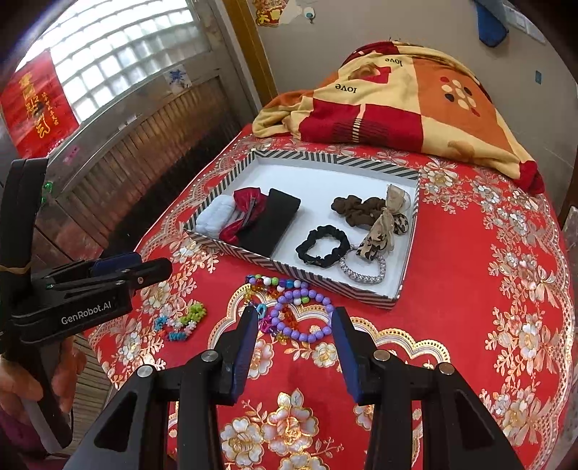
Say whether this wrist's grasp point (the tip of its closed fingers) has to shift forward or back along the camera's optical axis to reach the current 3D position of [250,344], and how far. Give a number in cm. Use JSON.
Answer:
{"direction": "back", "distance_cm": 2.7}

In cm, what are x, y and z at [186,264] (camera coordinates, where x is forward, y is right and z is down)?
(34.1, -17.2, 1.3)

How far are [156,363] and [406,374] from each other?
0.322 metres

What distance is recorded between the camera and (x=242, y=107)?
2.272ft

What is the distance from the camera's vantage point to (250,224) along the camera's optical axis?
29.0 centimetres

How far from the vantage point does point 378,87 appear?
0.393m

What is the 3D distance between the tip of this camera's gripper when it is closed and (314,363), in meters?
0.121

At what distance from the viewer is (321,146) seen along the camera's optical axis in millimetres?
447

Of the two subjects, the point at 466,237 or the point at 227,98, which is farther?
the point at 227,98

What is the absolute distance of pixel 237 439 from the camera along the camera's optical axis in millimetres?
181

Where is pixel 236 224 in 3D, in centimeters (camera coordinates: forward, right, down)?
(33.2, -8.4, -4.9)

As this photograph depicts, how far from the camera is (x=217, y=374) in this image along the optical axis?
0.237 ft

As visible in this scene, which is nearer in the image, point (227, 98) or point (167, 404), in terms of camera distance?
point (167, 404)

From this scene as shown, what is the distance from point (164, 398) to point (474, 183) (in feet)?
1.646

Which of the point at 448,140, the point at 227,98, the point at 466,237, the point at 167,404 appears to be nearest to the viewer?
the point at 167,404

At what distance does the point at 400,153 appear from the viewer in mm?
383

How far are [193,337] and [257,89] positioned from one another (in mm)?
868

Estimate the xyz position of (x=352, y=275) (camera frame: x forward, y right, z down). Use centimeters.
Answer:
(25.1, 7.1, 2.2)

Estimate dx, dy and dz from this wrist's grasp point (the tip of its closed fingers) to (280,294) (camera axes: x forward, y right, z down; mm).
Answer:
(138, -14, 9)

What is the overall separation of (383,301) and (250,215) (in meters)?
0.223

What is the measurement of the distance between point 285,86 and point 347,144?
55.7 cm

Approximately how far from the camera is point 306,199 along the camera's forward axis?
0.356 metres

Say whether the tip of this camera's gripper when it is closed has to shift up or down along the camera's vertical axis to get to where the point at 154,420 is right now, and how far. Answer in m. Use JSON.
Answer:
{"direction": "down", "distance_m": 0.018}

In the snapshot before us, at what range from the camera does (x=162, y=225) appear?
1.394 feet

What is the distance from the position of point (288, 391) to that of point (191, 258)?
0.256m

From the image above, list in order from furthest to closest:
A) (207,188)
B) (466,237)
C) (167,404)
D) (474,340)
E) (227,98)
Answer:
(227,98) → (207,188) → (466,237) → (474,340) → (167,404)

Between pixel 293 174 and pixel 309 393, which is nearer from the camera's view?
pixel 309 393
